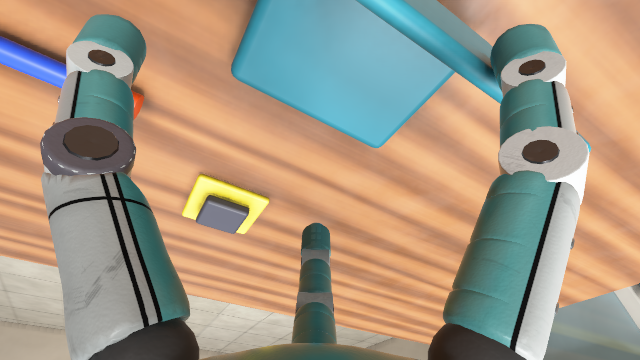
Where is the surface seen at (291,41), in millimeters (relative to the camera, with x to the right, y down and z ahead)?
(-19, -90, 195)

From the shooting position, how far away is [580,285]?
0.505 metres

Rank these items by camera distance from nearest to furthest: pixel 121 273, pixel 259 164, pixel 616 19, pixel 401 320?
pixel 121 273 → pixel 616 19 → pixel 259 164 → pixel 401 320

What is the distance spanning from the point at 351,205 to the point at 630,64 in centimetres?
25.9

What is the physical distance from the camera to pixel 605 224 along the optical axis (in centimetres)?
37.5

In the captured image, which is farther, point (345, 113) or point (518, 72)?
point (345, 113)

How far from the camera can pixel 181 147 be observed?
0.937ft

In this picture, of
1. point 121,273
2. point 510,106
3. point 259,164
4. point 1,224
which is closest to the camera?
point 121,273

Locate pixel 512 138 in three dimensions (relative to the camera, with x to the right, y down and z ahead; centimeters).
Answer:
(4.2, -0.9, 6.5)

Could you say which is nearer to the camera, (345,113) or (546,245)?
(546,245)

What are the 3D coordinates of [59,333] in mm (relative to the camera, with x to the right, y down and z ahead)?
(-2636, 1554, 3034)

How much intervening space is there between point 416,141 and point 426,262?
0.800 feet

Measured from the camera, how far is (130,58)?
0.268 ft

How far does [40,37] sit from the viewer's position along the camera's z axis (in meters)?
0.211

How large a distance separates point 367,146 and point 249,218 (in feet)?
0.546

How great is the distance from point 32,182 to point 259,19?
322 millimetres

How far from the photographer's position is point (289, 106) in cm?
25.2

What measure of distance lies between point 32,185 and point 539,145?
446mm

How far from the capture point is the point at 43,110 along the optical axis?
0.840 feet

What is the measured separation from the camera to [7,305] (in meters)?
2.588

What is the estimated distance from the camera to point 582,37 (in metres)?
0.209

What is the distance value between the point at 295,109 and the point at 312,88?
0.126ft

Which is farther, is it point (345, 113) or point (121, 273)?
point (345, 113)
